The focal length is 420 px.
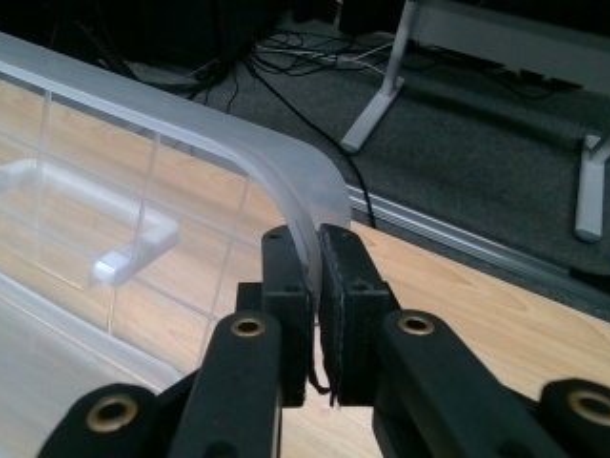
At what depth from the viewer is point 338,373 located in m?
0.081

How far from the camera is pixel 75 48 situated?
4.425 ft

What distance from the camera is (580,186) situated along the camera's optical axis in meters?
1.419

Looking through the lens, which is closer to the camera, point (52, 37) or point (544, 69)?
point (52, 37)

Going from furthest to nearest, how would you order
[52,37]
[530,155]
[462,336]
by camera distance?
[530,155], [52,37], [462,336]

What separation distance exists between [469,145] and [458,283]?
1290 millimetres

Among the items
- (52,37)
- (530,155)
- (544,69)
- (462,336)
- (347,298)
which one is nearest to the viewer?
(347,298)

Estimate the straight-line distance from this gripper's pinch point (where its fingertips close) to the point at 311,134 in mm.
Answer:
1435

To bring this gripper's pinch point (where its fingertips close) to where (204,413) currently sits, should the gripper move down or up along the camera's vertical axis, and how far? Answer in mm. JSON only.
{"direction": "down", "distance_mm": 17}

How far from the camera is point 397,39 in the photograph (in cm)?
149.0

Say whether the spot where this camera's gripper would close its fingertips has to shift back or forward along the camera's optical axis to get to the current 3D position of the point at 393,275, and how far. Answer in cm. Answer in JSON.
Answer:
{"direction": "forward", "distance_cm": 27.6}

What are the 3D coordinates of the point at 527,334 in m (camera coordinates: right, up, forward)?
(0.188, -0.090, 0.367)

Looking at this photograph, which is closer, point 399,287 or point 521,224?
point 399,287

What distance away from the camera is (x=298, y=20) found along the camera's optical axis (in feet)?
6.610

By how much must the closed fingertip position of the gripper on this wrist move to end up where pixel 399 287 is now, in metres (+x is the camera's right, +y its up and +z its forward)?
(0.084, -0.046, 0.269)

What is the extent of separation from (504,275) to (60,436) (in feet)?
4.294

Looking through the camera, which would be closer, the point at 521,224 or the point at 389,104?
the point at 521,224

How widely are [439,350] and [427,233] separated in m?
1.263

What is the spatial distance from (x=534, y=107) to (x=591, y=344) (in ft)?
5.331

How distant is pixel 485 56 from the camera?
1.468 m

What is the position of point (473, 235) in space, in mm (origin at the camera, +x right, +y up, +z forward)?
(505, -20, 1290)

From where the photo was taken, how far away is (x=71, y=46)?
4.376 feet

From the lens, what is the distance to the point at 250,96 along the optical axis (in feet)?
5.301

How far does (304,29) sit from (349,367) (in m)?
2.116

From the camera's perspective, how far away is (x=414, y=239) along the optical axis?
1.261 meters

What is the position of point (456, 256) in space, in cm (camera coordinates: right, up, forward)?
(43.7, -8.0, 123.8)

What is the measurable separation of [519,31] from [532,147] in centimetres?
41.9
